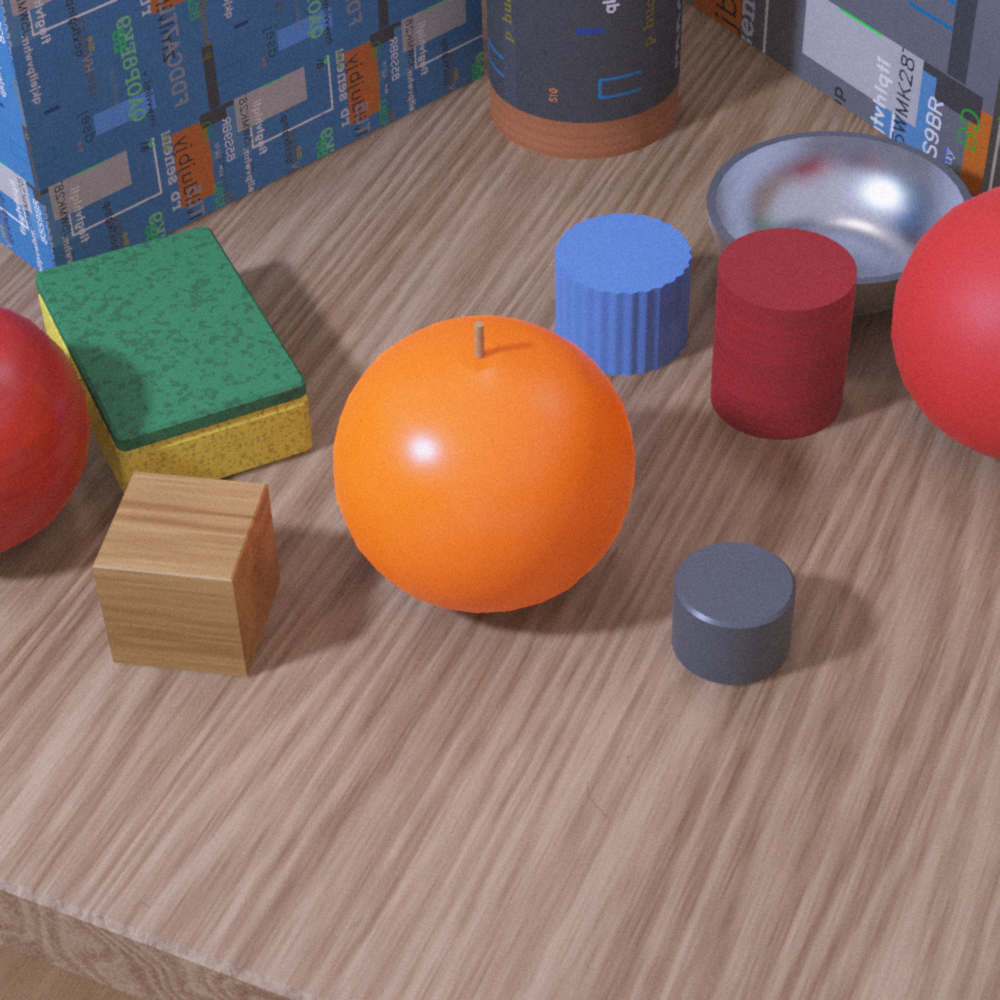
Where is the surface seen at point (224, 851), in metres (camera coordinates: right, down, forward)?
(-0.068, 0.086, 0.508)

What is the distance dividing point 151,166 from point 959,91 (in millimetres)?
269

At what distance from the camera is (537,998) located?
47.5 cm

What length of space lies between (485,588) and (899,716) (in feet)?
0.368

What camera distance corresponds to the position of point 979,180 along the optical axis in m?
0.699

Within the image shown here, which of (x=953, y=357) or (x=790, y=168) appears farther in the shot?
(x=790, y=168)

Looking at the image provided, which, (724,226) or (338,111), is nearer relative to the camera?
(724,226)

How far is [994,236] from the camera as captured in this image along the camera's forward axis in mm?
565

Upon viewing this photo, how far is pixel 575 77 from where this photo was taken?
2.311ft

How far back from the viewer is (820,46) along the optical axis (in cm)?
74.4

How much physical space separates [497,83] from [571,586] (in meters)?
0.232

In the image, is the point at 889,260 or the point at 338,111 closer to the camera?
the point at 889,260

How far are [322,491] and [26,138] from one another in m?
0.149

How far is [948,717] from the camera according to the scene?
535 millimetres

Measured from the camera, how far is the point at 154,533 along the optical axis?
0.538 m

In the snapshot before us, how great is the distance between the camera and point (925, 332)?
1.882ft

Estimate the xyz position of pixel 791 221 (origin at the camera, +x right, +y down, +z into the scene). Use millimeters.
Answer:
(97, -92, 687)
